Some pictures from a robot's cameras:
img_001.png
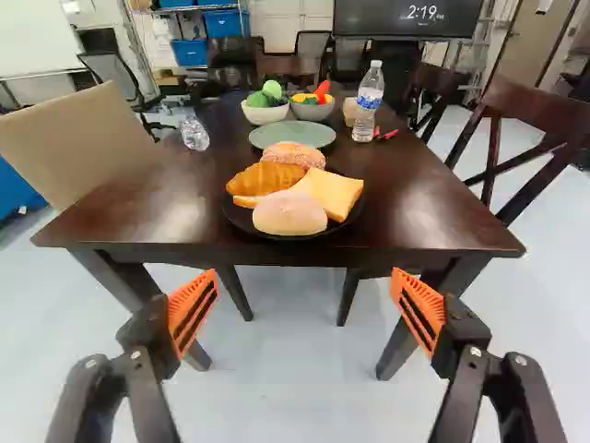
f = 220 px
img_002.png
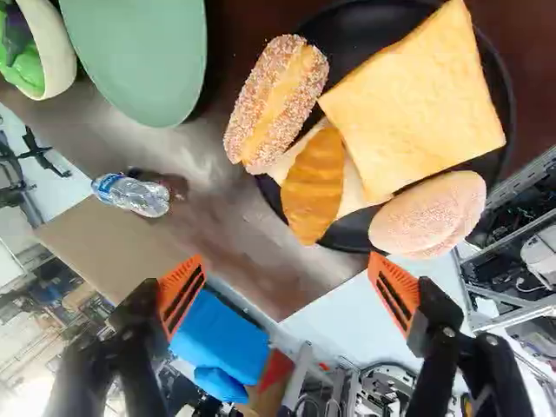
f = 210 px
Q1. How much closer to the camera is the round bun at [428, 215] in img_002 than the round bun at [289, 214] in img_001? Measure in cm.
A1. 13.7

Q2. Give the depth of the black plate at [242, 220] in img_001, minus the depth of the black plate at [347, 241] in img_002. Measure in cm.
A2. 7.5

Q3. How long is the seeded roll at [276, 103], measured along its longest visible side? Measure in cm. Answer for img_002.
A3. 11.7

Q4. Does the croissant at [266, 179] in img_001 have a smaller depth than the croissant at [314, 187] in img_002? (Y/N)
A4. N

